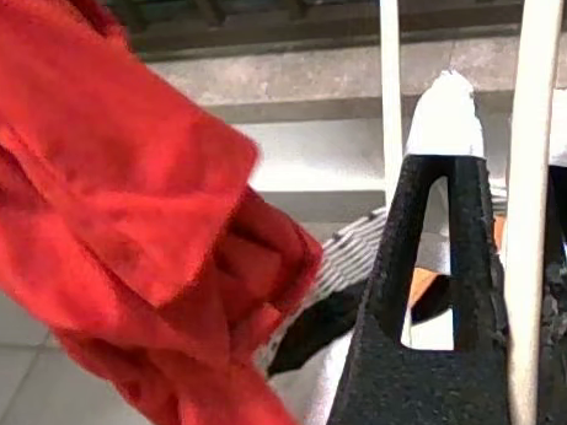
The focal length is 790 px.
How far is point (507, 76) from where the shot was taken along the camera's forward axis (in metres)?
0.875

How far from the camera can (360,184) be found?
1.118m

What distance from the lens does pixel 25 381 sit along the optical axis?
1279mm

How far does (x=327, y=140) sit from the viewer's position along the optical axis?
1091 mm

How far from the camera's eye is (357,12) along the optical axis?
0.982 m

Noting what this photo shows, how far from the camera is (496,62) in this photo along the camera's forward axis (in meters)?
0.896

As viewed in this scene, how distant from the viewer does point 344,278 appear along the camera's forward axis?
31.08 inches

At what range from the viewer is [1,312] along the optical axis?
1.399 m
